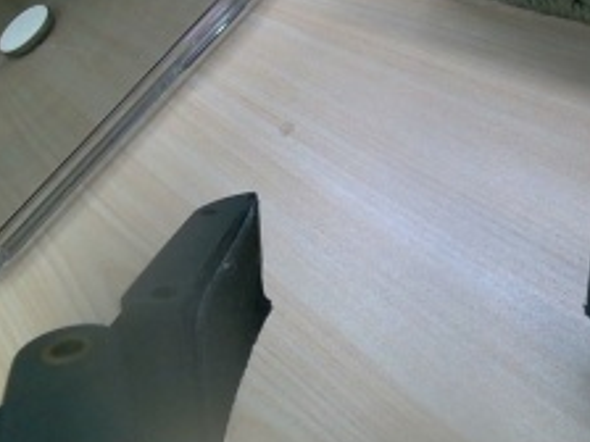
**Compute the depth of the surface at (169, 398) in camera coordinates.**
7.4 centimetres

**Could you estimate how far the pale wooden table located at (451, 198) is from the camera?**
16.0 centimetres

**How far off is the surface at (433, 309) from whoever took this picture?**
14.7 centimetres

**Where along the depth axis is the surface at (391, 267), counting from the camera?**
16.0 centimetres

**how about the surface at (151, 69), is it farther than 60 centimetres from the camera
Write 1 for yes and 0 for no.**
0

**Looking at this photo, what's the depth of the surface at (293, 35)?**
23.2 centimetres

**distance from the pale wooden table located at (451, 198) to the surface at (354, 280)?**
3.6 centimetres

